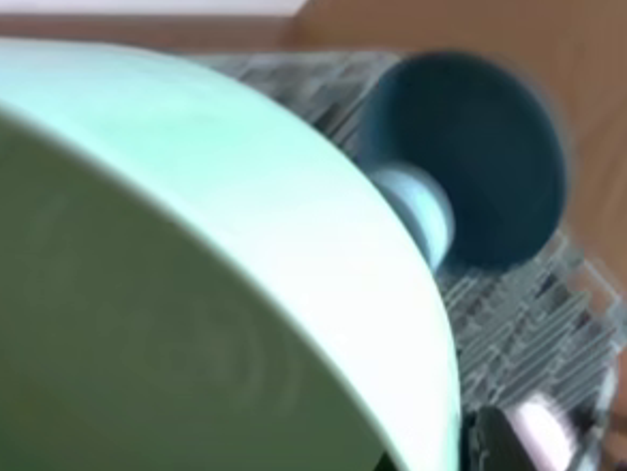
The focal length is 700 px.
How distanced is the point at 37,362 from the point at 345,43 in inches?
35.24

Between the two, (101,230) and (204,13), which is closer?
(101,230)

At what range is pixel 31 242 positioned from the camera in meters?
0.131

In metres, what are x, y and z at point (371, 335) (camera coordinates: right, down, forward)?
(0.006, 0.010, 0.074)

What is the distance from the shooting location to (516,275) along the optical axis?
80.2 cm

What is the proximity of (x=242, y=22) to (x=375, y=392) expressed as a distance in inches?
35.00

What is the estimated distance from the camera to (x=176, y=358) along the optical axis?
0.440ft

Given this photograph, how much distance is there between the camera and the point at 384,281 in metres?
0.085

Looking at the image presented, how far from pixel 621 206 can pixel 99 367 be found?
842 mm

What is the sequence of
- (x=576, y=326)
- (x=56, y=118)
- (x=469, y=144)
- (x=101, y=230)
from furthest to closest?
1. (x=576, y=326)
2. (x=469, y=144)
3. (x=101, y=230)
4. (x=56, y=118)

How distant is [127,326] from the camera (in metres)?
0.135

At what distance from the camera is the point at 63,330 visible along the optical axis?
13.8 cm

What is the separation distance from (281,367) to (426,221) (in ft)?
1.480

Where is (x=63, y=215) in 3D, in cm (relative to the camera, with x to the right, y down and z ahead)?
(-4.1, -0.4, 12.7)

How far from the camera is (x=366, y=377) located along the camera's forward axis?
67mm

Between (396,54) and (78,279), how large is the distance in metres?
0.862

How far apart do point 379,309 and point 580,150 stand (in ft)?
2.824

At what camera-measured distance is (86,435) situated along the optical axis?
5.65 inches

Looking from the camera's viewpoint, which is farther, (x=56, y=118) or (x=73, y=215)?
(x=73, y=215)

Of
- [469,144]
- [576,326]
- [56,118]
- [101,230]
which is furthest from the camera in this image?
[576,326]

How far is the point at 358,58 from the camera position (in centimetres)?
82.6

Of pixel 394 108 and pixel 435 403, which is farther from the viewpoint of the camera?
pixel 394 108

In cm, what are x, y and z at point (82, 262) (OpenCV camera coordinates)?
(-3.9, 0.4, 13.1)
